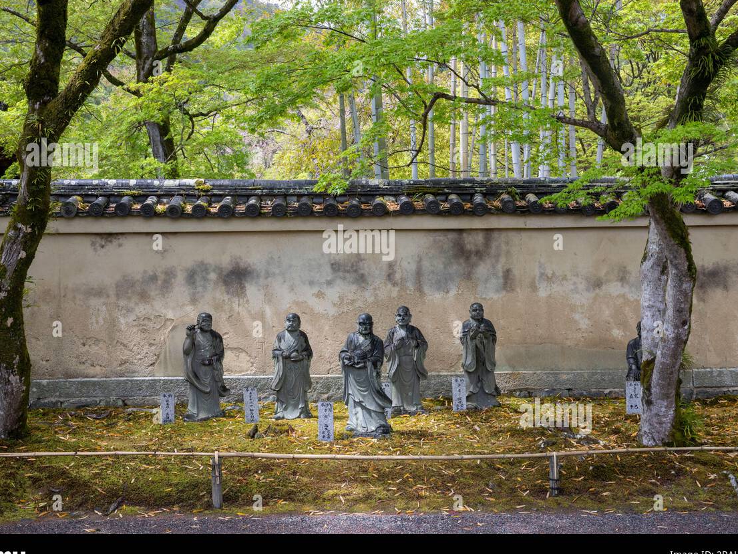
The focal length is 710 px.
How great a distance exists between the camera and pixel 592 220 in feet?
38.4

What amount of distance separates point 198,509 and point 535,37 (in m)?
16.7

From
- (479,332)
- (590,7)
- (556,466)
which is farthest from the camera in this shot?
(479,332)

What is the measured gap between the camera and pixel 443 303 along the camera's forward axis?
11.8m

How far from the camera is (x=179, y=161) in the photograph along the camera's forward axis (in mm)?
16785

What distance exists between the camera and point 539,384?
11.7 meters

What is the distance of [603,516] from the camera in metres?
6.87

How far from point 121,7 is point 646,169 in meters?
6.29

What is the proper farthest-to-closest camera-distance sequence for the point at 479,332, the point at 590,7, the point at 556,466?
1. the point at 479,332
2. the point at 590,7
3. the point at 556,466

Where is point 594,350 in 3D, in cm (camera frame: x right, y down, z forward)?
(372, 121, 1183)

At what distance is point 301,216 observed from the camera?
1140cm

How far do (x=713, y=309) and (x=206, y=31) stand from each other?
37.5ft

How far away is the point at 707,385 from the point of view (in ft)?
38.2

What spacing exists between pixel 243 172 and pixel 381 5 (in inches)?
325

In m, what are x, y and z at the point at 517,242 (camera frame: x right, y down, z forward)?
(2.43, -0.56, 11.75)

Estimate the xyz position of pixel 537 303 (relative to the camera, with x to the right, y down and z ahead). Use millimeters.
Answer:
(2776, 428, 11786)

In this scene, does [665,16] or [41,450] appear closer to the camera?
[41,450]

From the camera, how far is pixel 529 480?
25.0 ft

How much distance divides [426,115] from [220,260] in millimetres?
4928

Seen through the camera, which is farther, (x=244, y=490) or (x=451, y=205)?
(x=451, y=205)

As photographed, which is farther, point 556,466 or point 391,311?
point 391,311

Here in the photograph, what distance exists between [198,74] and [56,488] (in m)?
9.70

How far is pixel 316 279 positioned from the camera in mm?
11653
